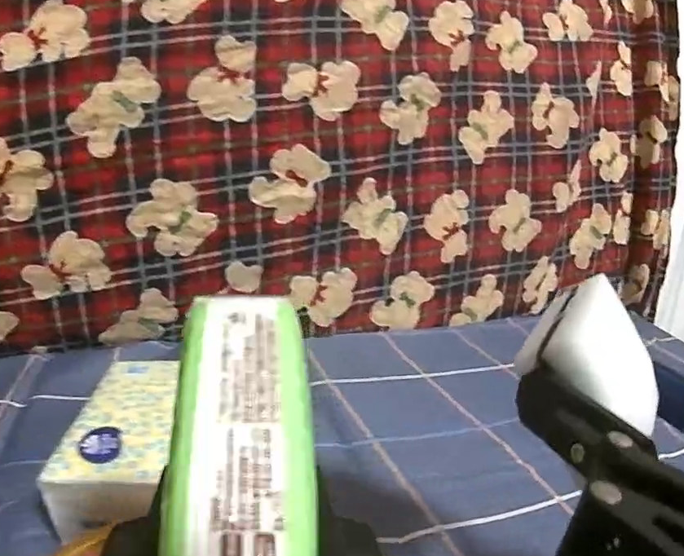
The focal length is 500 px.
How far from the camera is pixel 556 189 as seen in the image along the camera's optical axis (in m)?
0.576

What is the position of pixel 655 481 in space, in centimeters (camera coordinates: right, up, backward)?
(7.3, -4.0, -8.9)

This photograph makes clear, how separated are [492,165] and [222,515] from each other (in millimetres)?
539

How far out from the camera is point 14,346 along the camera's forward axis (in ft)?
1.270

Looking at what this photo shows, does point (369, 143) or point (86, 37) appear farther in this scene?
point (369, 143)

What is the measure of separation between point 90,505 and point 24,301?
0.269 metres

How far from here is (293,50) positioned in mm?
415

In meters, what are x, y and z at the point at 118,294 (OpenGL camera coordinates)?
(-0.197, -0.011, -0.413)

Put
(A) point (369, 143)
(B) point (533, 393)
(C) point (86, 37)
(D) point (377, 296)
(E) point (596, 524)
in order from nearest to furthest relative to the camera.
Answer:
(E) point (596, 524) → (B) point (533, 393) → (C) point (86, 37) → (A) point (369, 143) → (D) point (377, 296)

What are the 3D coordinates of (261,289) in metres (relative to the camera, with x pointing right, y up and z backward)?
(-0.078, -0.011, -0.478)

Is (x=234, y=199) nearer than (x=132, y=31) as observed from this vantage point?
No

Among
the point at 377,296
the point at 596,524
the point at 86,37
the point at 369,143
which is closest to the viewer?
the point at 596,524

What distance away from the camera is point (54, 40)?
324mm

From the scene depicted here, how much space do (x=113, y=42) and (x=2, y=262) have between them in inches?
8.29

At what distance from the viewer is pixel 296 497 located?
74 mm

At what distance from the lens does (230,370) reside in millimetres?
90

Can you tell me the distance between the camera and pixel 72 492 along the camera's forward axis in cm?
18.2

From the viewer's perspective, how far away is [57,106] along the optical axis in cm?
34.0

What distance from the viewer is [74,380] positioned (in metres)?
0.363

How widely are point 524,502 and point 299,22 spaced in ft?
1.355

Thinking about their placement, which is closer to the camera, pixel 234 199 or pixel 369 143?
pixel 234 199

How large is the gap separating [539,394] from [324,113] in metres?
0.363

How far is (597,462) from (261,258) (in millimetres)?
387
